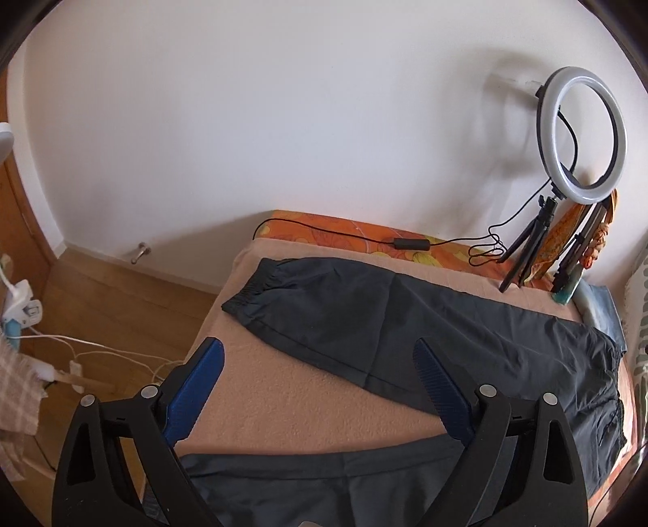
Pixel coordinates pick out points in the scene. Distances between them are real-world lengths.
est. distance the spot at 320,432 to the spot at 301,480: 0.059m
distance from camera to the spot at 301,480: 0.177m
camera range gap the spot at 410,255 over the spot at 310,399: 0.189m
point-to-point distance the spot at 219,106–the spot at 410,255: 0.458m
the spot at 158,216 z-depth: 0.581m
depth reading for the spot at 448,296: 0.362m
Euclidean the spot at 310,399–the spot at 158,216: 0.622m
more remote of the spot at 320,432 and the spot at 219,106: the spot at 219,106
